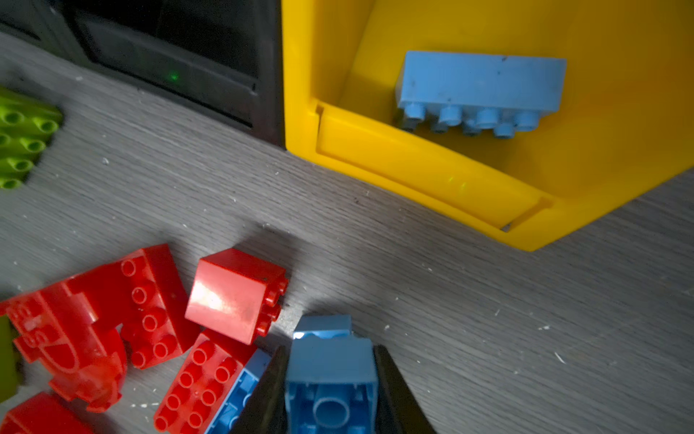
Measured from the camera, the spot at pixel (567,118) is 4 inches away.
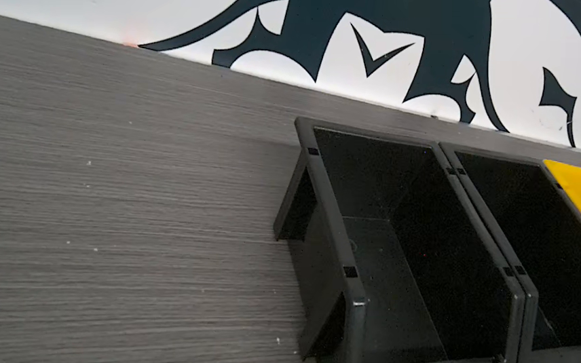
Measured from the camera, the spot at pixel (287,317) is 12 inches away.
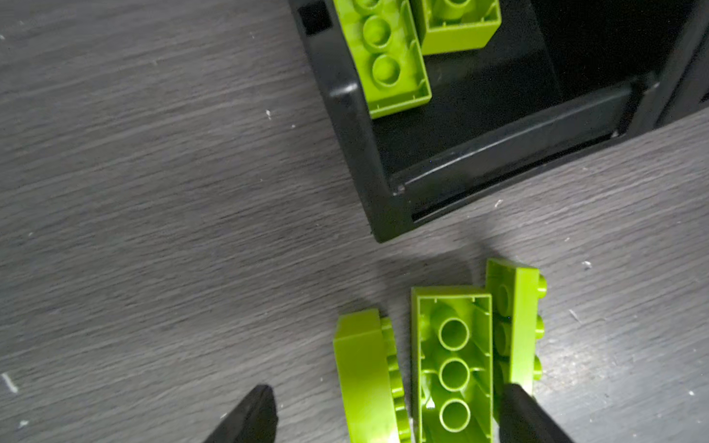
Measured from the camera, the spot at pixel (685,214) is 6 inches away.
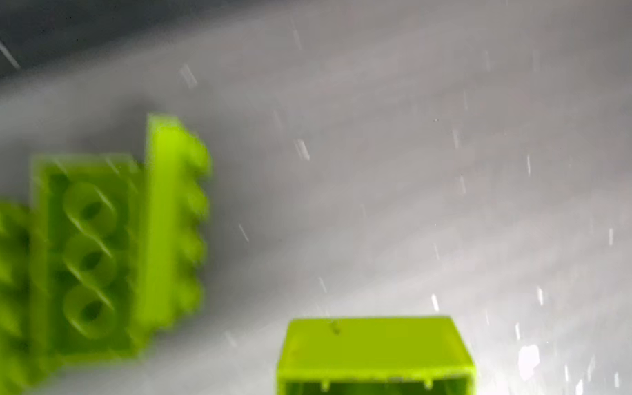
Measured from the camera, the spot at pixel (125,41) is 7 inches away.
